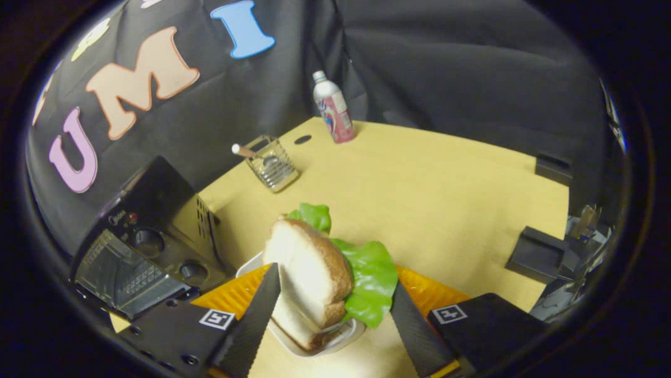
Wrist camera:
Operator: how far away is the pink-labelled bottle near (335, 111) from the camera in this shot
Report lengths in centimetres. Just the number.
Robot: 42.9
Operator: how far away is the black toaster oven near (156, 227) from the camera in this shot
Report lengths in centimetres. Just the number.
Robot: 15.0
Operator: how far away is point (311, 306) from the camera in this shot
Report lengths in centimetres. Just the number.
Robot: 10.3
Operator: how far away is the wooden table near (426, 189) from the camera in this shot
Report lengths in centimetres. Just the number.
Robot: 30.2
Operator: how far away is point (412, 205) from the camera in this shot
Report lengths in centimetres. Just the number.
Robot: 28.6
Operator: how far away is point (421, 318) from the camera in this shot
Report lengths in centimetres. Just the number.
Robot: 6.7
